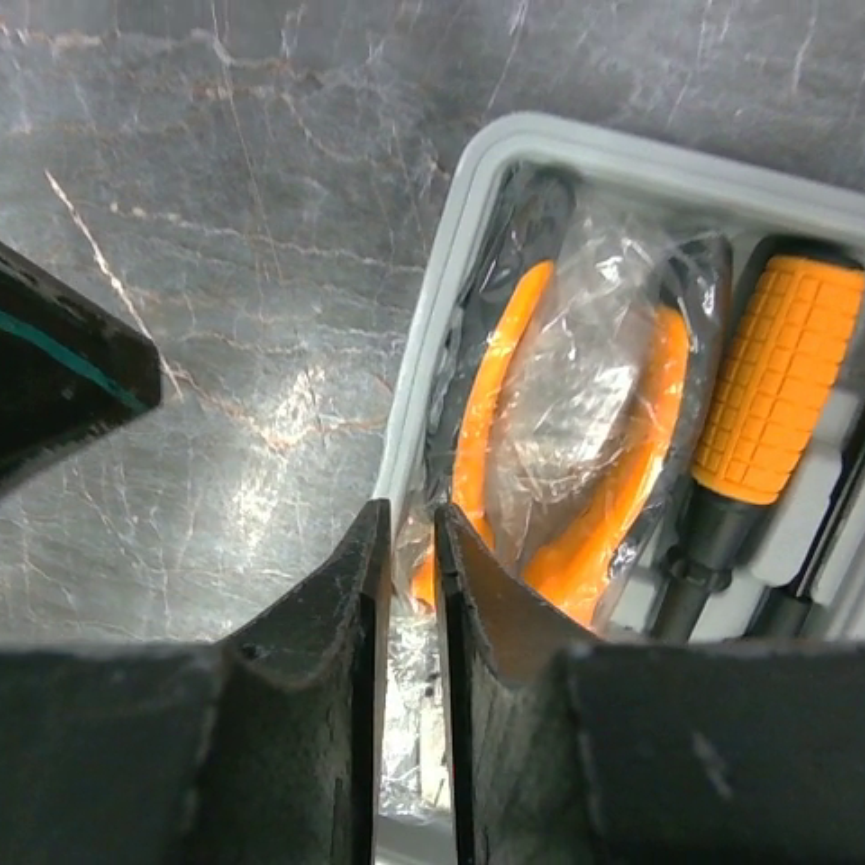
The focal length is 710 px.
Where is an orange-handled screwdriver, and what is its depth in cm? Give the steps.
Pixel: (777, 373)
Opposite edges: (705, 426), (796, 464)
Size in the image = sqrt((796 - 705)^2 + (464 - 426)^2) = 99 px
Physical size: about 2.1 cm
Distance from the camera = focal length * physical size / size in the image = 710 * 2.1 / 99 = 15.1 cm
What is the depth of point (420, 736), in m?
0.188
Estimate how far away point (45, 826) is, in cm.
3.0
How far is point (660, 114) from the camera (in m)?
0.161
